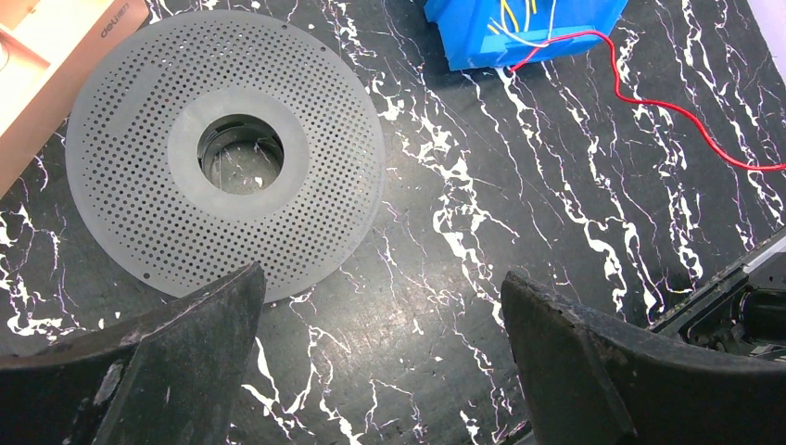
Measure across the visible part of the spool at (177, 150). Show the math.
Physical size ≈ 19.6 cm
Endpoints: (67, 143), (383, 165)
Apparent size = √((383 - 67)² + (165 - 143)²) = 317 px
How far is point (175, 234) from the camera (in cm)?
24.8
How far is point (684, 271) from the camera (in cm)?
44.9
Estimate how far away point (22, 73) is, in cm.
26.8
